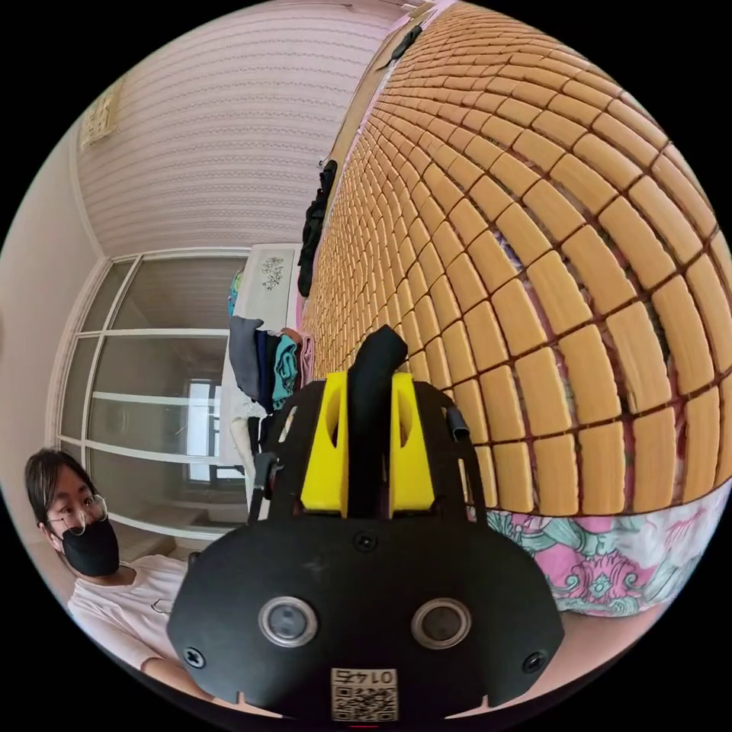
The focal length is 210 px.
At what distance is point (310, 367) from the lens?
0.732m

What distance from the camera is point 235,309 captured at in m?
1.285

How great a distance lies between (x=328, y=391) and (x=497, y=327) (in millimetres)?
96

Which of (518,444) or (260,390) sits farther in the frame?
(260,390)

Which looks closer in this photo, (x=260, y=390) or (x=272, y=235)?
(x=260, y=390)

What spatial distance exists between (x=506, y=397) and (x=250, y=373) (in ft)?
2.657

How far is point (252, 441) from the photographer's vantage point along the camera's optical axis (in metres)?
0.761

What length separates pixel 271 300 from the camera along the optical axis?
1359 millimetres

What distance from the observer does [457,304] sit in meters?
0.131

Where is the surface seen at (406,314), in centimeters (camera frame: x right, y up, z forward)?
(3.9, 5.4, 19.0)

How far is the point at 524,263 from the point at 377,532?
0.428 feet

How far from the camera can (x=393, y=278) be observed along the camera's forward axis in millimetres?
215

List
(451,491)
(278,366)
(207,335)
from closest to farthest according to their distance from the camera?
1. (451,491)
2. (278,366)
3. (207,335)

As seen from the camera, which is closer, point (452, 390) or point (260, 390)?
point (452, 390)

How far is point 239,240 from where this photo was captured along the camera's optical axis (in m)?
1.392

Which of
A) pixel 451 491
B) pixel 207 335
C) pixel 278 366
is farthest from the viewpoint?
pixel 207 335

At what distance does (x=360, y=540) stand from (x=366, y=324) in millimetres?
265

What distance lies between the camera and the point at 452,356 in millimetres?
135

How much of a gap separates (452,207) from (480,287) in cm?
7.5

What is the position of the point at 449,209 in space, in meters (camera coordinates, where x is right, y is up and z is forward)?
(0.065, 0.126, 0.128)

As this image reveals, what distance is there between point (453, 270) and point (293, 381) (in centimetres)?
68.0

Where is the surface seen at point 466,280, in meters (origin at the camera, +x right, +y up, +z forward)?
(0.066, 0.060, 0.122)

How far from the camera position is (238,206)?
44.45 inches
